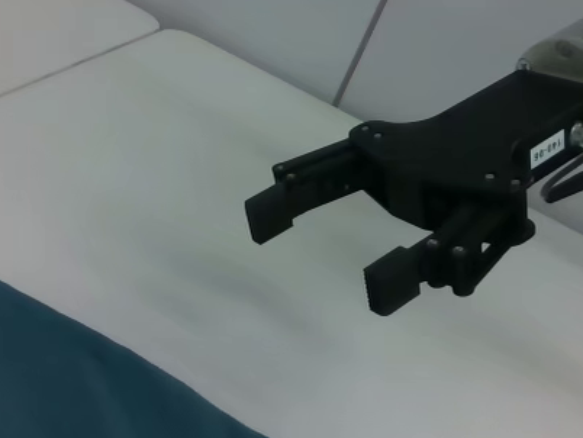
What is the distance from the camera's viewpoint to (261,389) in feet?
1.516

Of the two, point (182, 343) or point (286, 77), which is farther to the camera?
point (286, 77)

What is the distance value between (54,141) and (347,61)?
333mm

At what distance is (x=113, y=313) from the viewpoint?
463mm

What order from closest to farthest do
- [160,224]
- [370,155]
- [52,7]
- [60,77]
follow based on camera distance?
[370,155], [160,224], [60,77], [52,7]

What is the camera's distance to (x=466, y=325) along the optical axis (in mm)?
597

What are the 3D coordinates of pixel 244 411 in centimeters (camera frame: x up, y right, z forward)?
(-9.6, -2.4, 44.3)

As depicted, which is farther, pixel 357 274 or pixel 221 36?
pixel 221 36

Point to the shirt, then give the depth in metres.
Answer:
(0,427), 0.373 metres

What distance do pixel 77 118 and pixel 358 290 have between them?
233 millimetres

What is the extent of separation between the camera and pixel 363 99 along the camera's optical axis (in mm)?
833

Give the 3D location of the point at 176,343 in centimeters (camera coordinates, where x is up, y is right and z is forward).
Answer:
(-6.5, -6.1, 46.4)

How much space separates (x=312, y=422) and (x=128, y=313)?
0.366ft

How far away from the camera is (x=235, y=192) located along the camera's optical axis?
62.5 cm

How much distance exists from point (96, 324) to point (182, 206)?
146 millimetres

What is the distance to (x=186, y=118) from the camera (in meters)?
0.692

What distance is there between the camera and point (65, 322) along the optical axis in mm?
437

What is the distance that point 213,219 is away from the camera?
582 mm
